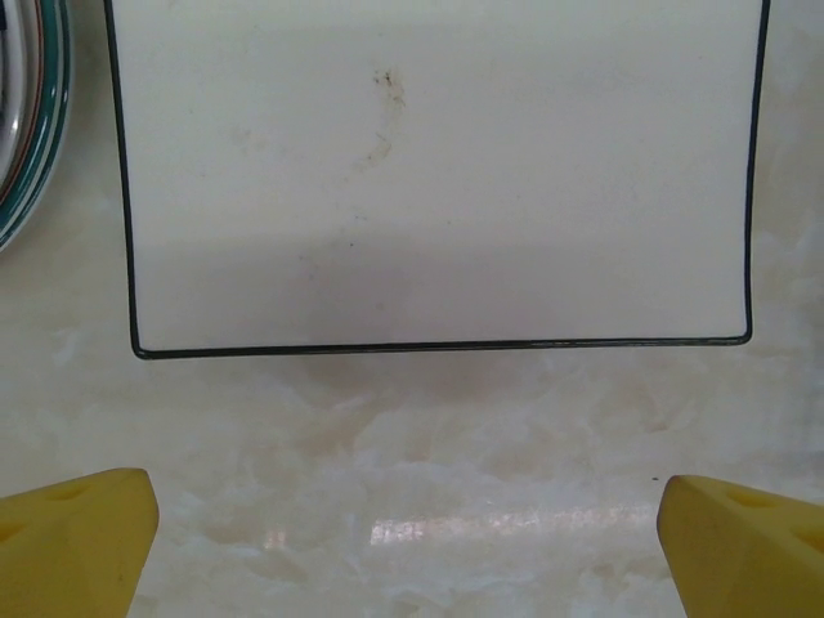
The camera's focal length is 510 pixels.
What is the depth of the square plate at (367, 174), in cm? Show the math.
Physical size ≈ 21.7 cm
Edges: (122, 178), (752, 178)
Size in the image = 752 - 122 = 630 px
Distance from the camera = focal length × physical size / size in the image = 510 × 21.7 / 630 = 17.6 cm
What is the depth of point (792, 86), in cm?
20.0
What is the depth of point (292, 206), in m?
0.171
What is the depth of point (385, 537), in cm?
23.2
